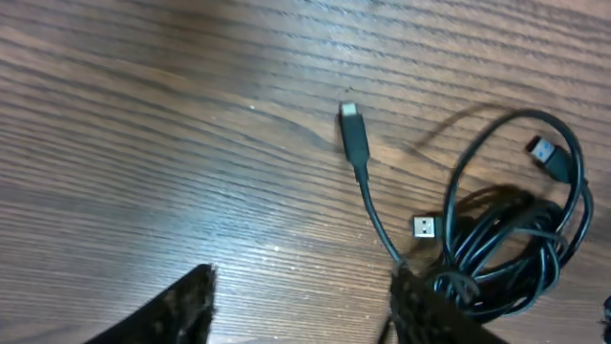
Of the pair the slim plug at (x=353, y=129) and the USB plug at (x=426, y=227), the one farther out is the USB plug.
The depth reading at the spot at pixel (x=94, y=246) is 0.17 m.
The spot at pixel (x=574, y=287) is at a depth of 0.26 m.
